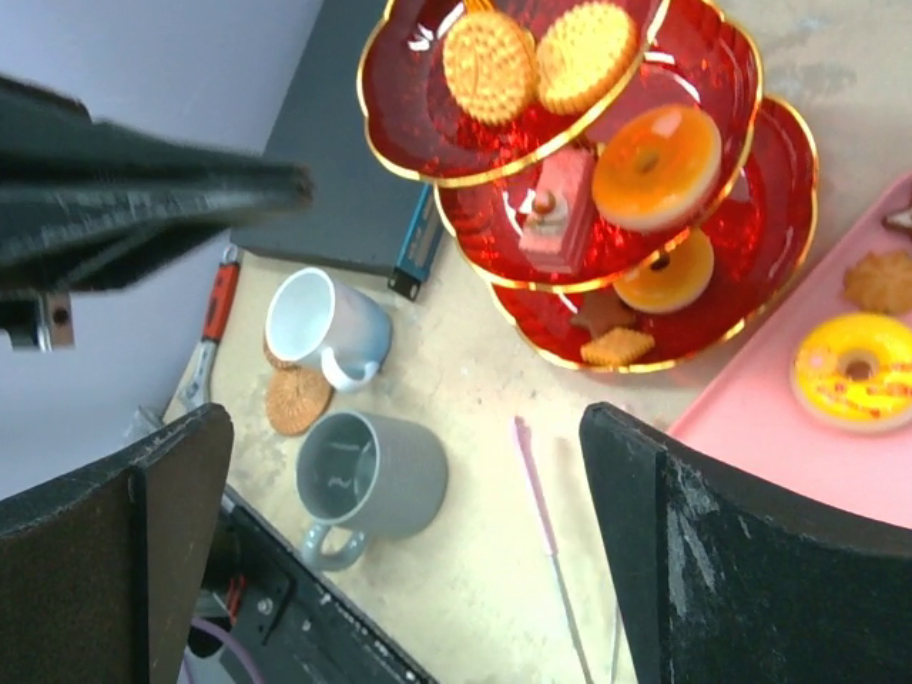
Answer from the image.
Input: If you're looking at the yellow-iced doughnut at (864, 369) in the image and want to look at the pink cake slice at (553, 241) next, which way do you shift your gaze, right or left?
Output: left
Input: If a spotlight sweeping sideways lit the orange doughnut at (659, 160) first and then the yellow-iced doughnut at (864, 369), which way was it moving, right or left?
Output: right
